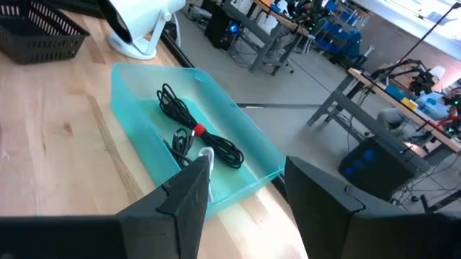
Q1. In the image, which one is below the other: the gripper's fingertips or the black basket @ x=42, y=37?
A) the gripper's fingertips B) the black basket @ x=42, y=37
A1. A) the gripper's fingertips

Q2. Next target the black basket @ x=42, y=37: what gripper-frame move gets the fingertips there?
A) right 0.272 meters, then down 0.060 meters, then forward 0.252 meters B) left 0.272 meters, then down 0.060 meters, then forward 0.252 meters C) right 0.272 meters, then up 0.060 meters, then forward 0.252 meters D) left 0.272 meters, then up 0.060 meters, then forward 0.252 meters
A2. D) left 0.272 meters, then up 0.060 meters, then forward 0.252 meters

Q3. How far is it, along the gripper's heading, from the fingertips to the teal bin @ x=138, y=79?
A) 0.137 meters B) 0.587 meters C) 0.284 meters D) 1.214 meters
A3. C) 0.284 meters

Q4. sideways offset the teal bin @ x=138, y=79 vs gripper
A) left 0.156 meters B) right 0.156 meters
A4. A) left 0.156 meters

